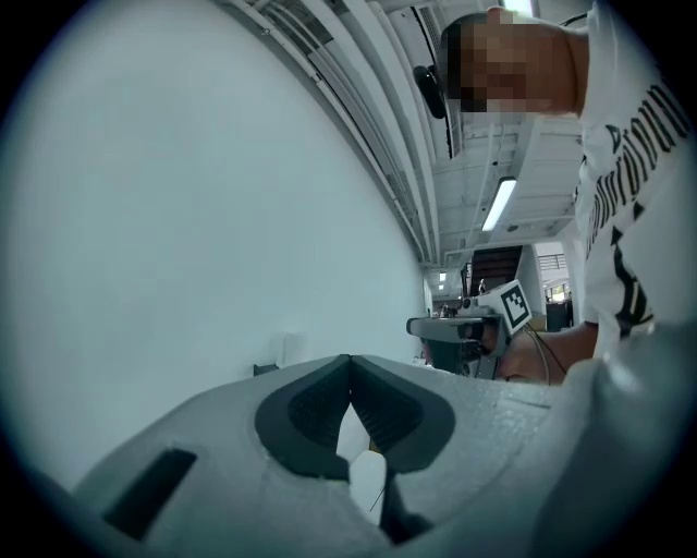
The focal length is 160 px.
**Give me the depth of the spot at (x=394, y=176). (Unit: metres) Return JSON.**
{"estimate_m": 1.48}

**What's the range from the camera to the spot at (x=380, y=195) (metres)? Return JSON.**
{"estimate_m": 1.57}

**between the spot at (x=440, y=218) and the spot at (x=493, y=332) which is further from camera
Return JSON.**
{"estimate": "spot at (x=440, y=218)"}

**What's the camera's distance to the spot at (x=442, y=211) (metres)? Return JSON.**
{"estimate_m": 2.37}

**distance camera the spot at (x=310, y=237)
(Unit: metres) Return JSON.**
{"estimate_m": 0.65}

